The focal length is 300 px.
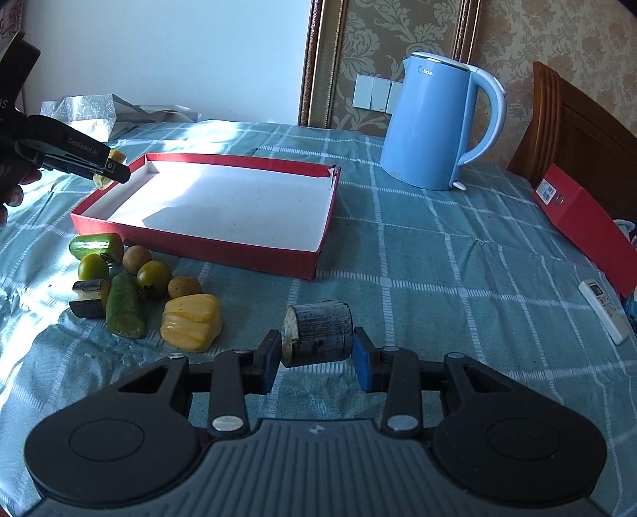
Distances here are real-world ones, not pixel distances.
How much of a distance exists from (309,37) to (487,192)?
0.54 meters

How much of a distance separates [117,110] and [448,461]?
2.553 ft

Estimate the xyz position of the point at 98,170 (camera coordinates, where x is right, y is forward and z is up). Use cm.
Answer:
(-18.2, 19.0, 7.9)

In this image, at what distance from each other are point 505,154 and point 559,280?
587mm

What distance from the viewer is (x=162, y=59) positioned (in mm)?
626

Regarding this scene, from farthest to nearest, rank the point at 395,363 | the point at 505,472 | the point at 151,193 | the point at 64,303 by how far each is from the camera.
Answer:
the point at 151,193
the point at 64,303
the point at 395,363
the point at 505,472

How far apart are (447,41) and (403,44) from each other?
0.392ft

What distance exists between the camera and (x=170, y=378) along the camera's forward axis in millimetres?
73

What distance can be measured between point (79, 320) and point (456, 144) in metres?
0.56

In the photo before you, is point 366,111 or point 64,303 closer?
point 64,303

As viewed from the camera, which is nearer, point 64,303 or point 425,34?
point 64,303

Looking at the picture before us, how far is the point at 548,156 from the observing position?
0.61m

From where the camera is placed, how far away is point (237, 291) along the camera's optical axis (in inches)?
10.46

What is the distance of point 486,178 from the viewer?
578 mm

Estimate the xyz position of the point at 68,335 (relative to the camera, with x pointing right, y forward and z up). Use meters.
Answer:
(-0.226, 0.195, -0.064)

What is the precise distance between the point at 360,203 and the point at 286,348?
0.31 metres

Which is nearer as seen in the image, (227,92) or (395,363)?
(395,363)

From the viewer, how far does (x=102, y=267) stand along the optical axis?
9.22 inches

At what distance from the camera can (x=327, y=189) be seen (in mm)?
410

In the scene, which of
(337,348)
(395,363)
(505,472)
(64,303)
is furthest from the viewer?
(64,303)

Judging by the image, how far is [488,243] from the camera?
36.5cm

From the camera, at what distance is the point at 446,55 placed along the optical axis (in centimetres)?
56.0

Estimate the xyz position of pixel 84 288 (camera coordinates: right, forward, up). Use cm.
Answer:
(-20.3, 20.2, -2.0)
